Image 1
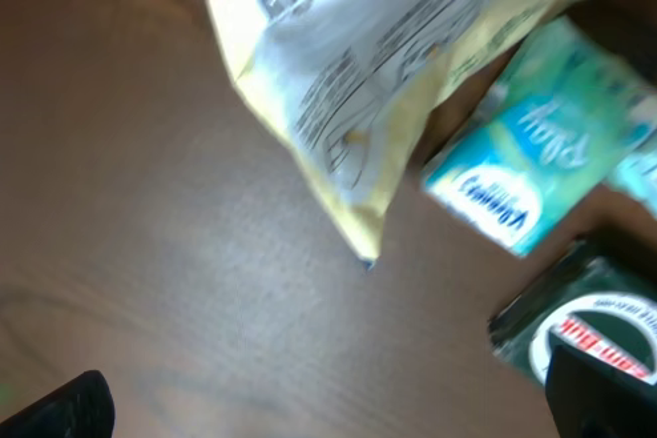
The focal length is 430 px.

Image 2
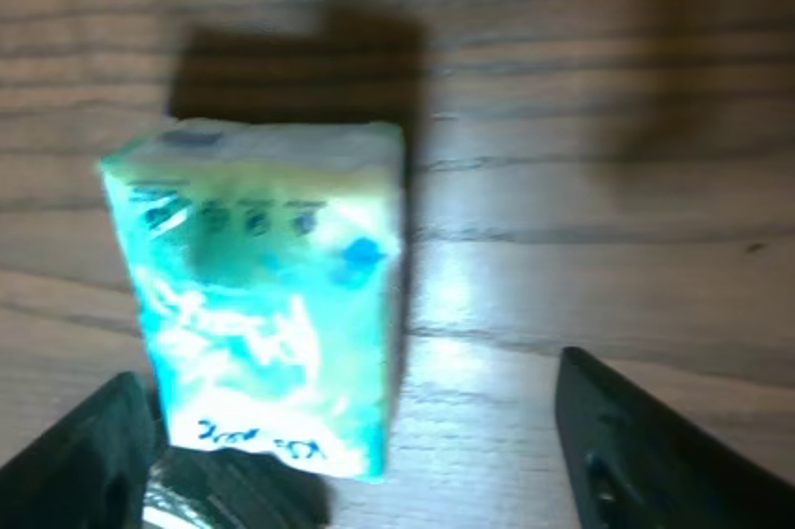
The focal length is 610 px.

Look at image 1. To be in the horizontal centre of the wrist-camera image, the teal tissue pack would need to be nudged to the left.
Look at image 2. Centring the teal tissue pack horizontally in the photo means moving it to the right.
